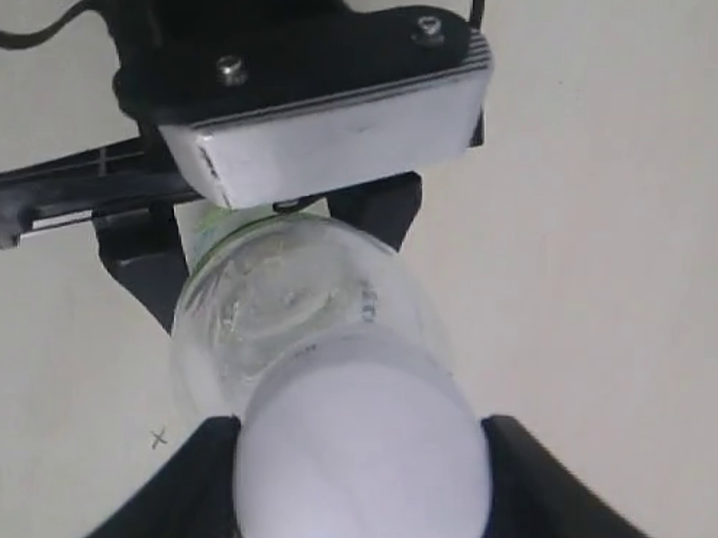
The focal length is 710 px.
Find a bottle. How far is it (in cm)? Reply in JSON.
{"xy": [344, 438], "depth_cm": 9.7}
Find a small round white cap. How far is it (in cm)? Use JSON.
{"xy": [363, 470], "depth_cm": 9.7}
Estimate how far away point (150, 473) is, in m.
0.318
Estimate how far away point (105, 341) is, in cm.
31.1
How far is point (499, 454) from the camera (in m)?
0.103
